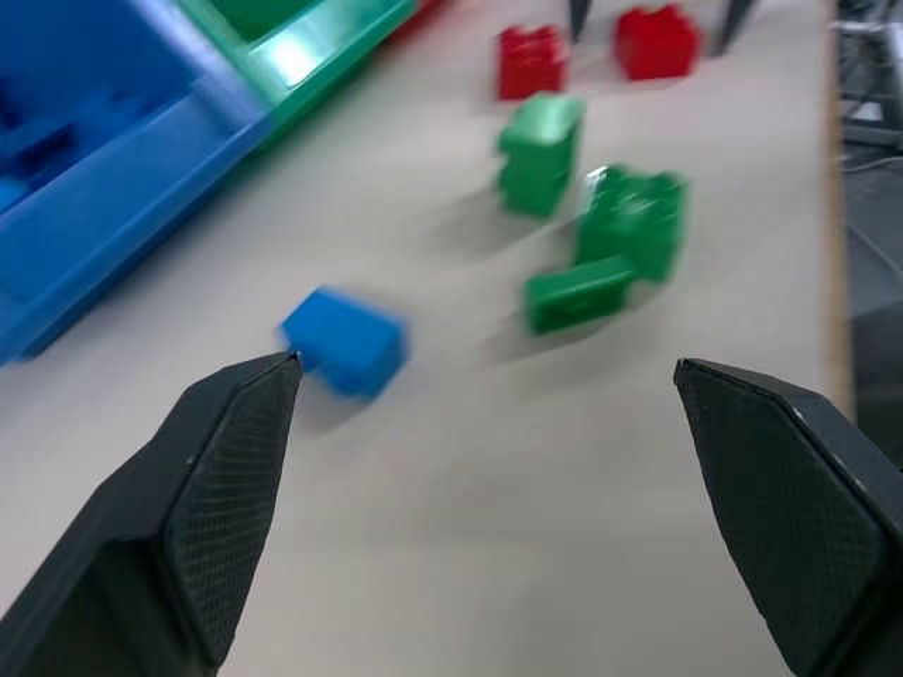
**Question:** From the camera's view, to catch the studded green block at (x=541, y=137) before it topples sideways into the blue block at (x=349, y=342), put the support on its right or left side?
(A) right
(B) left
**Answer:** (B) left

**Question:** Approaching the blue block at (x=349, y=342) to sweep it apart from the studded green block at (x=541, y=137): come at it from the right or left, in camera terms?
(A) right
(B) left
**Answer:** (A) right

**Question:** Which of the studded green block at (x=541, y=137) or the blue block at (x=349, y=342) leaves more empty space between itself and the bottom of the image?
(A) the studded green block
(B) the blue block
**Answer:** (A) the studded green block

